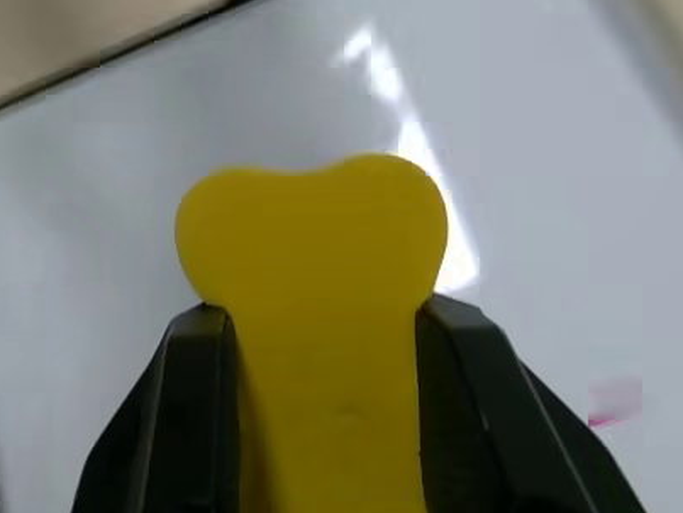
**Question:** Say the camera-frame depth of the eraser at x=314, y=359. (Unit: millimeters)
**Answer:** It's 91 millimeters away.

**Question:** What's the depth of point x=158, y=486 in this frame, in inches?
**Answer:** Maybe 2.4 inches.

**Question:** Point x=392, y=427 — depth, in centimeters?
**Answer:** That's 9.1 centimeters.

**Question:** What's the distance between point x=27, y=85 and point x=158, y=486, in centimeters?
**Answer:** Looks like 18.2 centimeters.

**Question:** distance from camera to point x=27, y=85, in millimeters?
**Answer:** 204 millimeters.

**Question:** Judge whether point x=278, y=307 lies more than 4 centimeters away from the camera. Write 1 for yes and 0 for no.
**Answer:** 1

